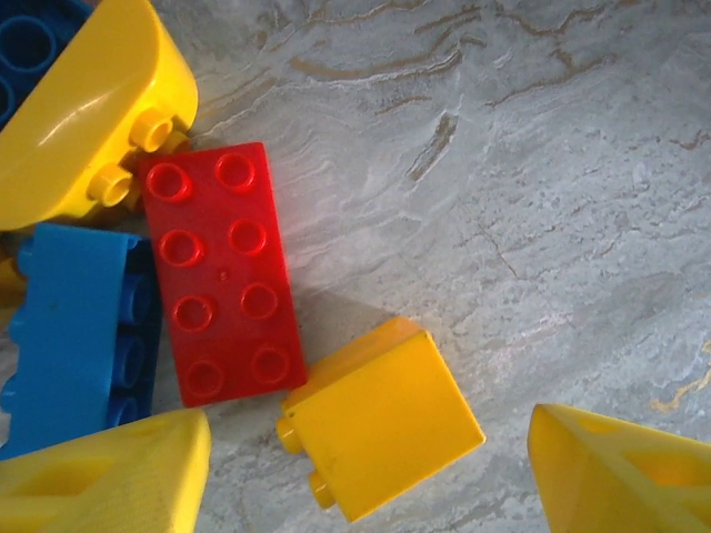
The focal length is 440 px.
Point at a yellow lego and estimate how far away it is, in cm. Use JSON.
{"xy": [381, 416], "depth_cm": 10.2}
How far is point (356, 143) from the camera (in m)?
0.132
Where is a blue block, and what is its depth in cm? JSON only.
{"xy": [84, 328], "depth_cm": 9.4}
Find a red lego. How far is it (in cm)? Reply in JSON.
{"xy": [208, 200], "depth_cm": 10.7}
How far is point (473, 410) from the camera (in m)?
0.137
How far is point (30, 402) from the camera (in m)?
0.093
